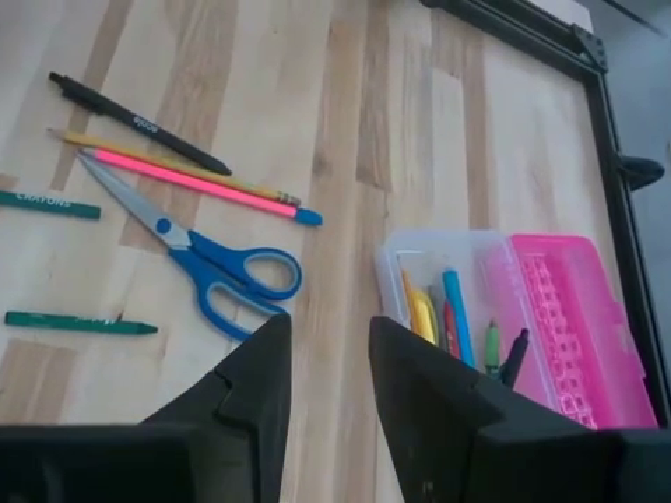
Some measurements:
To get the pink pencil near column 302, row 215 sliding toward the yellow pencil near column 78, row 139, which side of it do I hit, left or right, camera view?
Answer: right
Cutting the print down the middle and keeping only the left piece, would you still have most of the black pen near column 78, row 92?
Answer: yes
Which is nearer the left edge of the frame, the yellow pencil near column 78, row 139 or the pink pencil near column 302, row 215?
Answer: the yellow pencil
